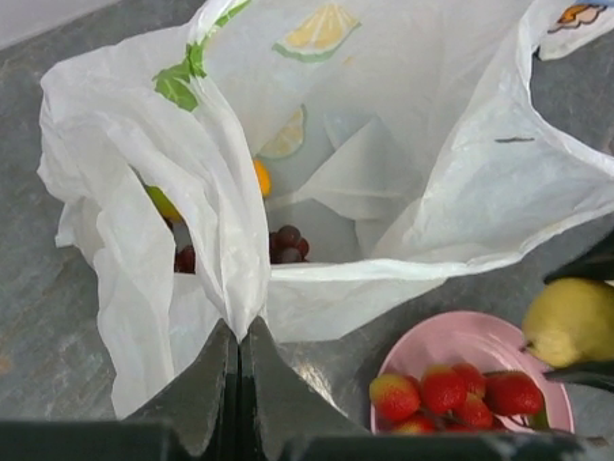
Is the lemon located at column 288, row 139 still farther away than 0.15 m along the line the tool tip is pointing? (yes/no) yes
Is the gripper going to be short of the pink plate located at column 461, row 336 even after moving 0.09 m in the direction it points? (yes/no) yes
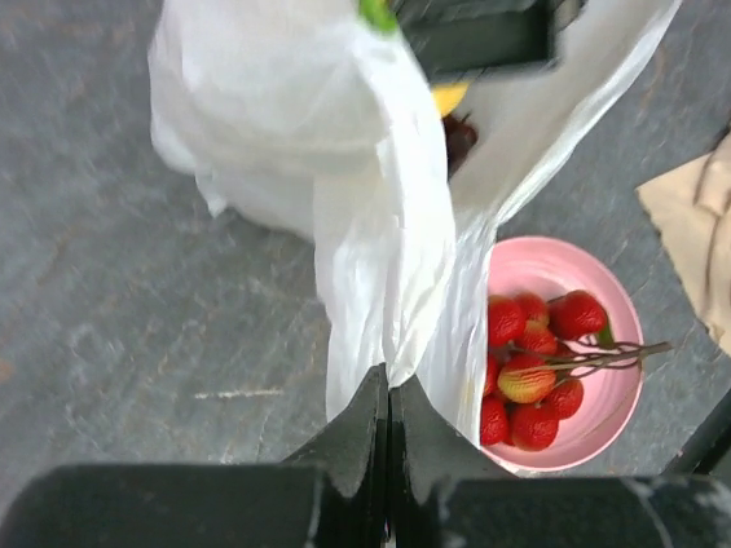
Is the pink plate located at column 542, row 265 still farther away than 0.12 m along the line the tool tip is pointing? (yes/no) yes
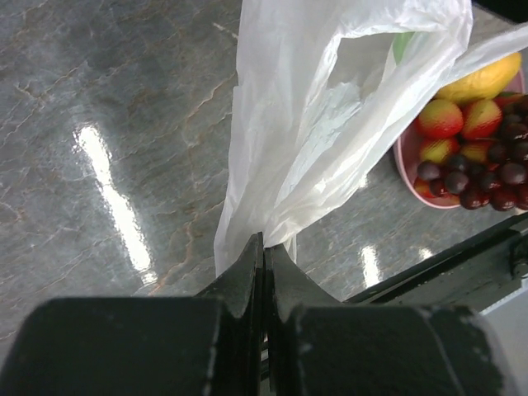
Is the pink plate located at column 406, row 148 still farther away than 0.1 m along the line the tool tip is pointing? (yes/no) yes
